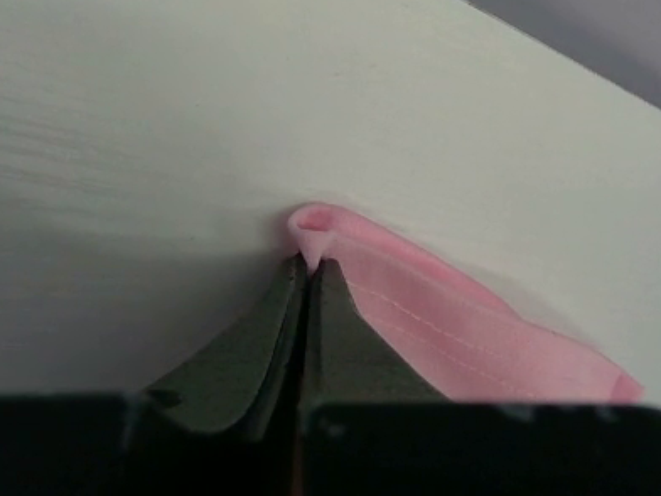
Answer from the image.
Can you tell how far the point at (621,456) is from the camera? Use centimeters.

Roughly 3.2cm from the viewpoint.

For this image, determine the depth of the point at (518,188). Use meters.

It's about 0.197m away.

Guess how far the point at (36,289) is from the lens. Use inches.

Depth: 4.9in.

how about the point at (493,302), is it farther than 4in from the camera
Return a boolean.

True

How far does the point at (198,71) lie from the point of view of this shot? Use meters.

0.136m.

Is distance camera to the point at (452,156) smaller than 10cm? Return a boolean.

False

